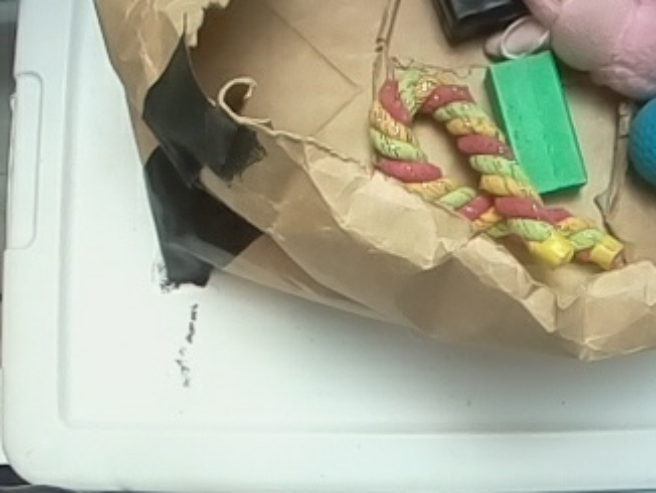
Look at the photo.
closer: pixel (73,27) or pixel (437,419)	pixel (437,419)
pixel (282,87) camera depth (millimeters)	313
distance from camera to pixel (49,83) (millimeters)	312
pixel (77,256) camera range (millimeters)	296
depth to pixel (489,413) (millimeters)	272
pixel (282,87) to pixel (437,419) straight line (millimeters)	164
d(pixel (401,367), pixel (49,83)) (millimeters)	204
